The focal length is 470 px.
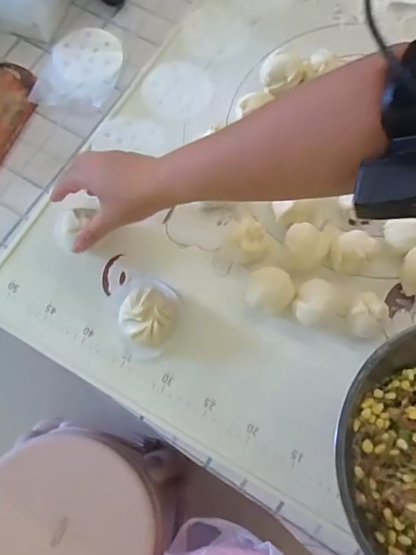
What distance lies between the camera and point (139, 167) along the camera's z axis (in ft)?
1.46

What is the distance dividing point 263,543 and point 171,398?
28.3 cm

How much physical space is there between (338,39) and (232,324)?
0.40 metres

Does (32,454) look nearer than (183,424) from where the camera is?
No

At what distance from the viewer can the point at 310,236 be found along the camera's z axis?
52.9cm

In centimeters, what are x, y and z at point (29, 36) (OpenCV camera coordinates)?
(-23.2, -29.6, 63.0)

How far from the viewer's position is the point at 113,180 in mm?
445

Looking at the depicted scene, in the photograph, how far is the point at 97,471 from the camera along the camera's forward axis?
0.64 metres

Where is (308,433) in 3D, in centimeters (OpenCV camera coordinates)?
(9.8, 16.2, 46.2)

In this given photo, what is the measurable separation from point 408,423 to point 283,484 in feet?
0.43

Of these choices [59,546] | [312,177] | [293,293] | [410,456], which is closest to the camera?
[312,177]

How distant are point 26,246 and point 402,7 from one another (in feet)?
1.81

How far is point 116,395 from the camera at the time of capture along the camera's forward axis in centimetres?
46.9

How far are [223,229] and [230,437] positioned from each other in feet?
0.75

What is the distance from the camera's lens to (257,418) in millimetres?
466

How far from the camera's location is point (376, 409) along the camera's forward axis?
17.75 inches

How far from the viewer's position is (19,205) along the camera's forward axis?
55.3cm

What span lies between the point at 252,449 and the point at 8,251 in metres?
0.34

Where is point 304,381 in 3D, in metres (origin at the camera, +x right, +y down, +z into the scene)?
(0.097, 0.113, 0.482)

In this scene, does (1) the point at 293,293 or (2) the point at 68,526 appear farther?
(2) the point at 68,526

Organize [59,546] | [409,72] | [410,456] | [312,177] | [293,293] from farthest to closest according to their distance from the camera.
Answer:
[59,546], [293,293], [410,456], [312,177], [409,72]

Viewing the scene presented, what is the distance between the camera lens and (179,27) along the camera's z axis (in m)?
0.65

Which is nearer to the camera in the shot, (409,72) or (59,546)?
(409,72)
